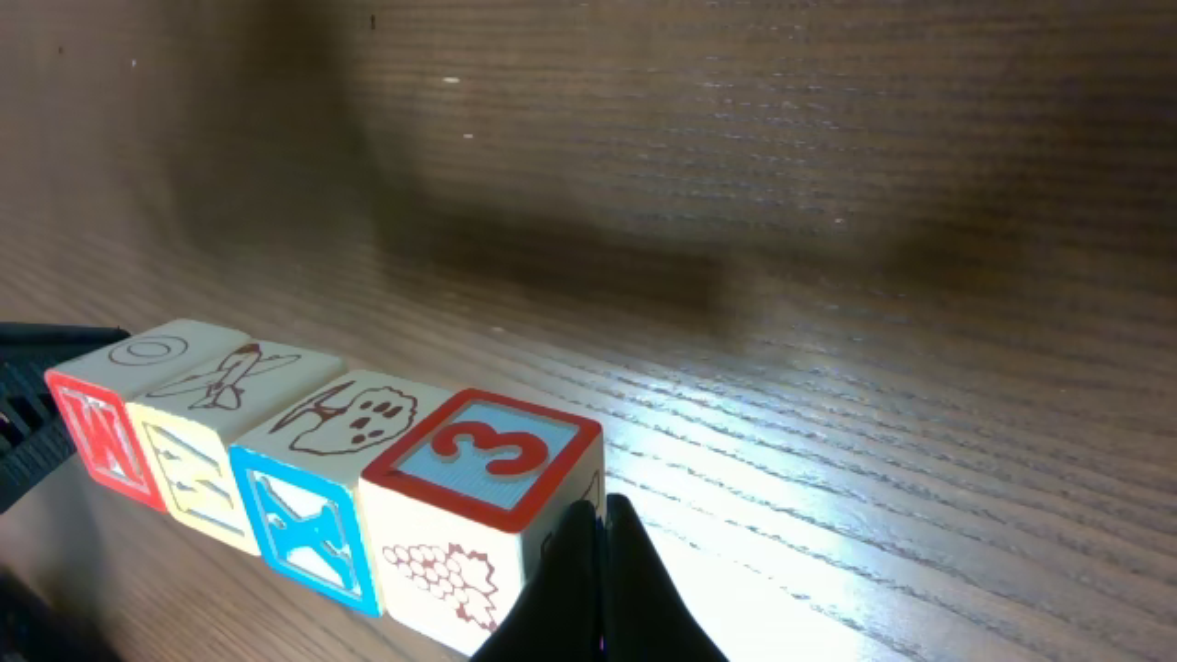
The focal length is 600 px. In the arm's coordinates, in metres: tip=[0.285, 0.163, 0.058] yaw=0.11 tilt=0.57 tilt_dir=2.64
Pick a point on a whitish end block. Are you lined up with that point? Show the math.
Whitish end block: at (490, 458)
Spot straight below the gripper: (705, 436)
Offset right in the image ≈ -0.016 m
Offset up in the image ≈ 0.012 m, after correcting for the viewing angle (in raw pixels, the point is below the landing spot)
Image right, in the arm's axes = (cos(yaw), sin(yaw)) = (cos(0.11), sin(0.11)) = (0.994, 0.110)
Image up, in the arm's axes = (-sin(yaw), cos(yaw)) = (-0.110, 0.994)
Move = offset right · image right + offset up · image up = -0.016 · (0.994, 0.110) + 0.012 · (-0.110, 0.994) = (-0.017, 0.010) m
Target = tip + move = (0.285, 0.163) + (-0.017, 0.010) = (0.268, 0.173) m
Distance to move = √((-0.017)² + 0.010²) = 0.01972 m
Lined up (within 0.02 m)? 0.01972 < 0.02, so yes
